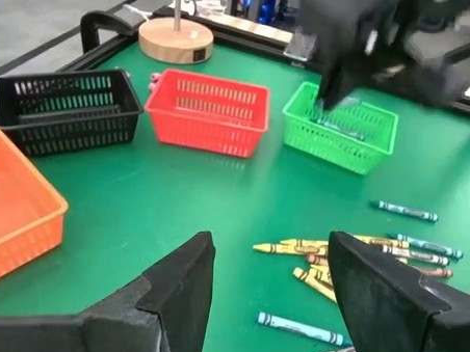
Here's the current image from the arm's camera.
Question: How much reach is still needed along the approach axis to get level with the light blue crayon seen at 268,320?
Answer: around 0.145m

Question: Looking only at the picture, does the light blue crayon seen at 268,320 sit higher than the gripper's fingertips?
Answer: no

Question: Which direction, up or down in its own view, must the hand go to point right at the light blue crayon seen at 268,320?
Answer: down

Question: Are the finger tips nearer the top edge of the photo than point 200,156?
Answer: no

